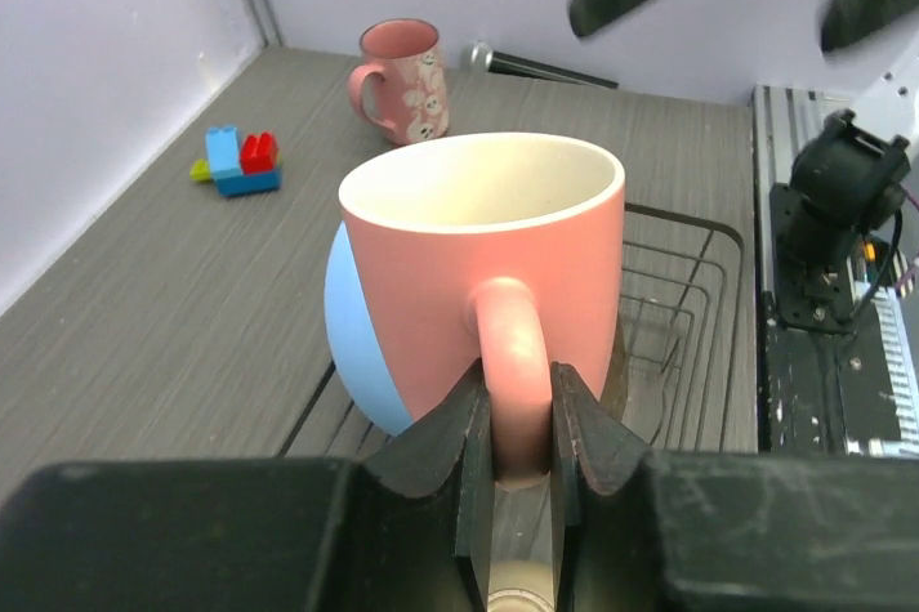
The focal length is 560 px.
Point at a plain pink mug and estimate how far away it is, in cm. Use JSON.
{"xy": [459, 264], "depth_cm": 13.2}
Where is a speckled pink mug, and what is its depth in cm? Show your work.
Position in the image: (398, 41)
Edges: (348, 88), (443, 76)
Span in the image = √((443 - 348)² + (88 - 76)²) = 96 px
True span ≈ 10.8 cm
Distance = focal length · true span / span in the image = 560 · 10.8 / 96 = 63.0 cm
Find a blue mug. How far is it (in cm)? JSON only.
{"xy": [353, 340], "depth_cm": 33.1}
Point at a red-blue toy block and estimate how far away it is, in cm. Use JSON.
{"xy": [262, 148], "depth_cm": 62.3}
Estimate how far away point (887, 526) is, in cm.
3.2
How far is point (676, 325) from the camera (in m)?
0.52
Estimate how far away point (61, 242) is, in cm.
58.4
